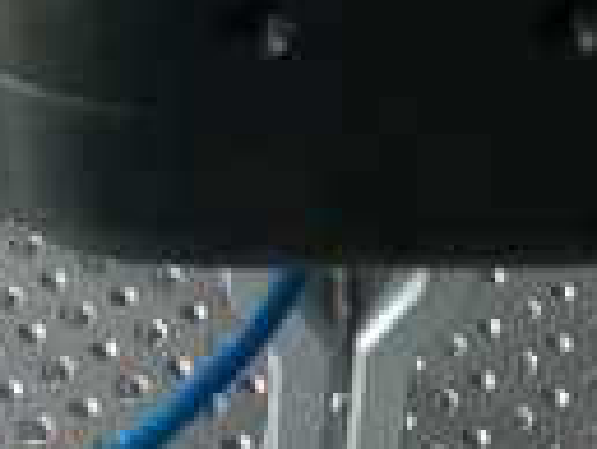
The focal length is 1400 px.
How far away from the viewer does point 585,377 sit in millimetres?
389

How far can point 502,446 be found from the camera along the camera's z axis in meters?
0.363

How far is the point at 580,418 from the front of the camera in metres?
0.374

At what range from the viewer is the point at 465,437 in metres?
0.367

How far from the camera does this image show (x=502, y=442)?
0.365m

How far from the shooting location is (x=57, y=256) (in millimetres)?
386

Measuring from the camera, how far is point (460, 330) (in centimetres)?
39.0

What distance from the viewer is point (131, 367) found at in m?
0.363
